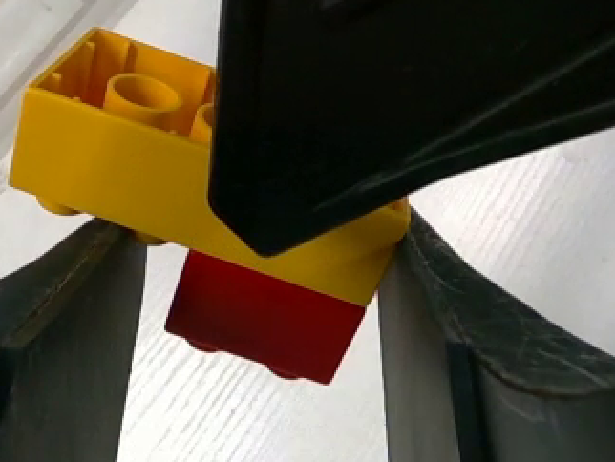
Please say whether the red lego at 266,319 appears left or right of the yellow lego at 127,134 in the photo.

right

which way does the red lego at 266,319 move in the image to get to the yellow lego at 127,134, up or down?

up

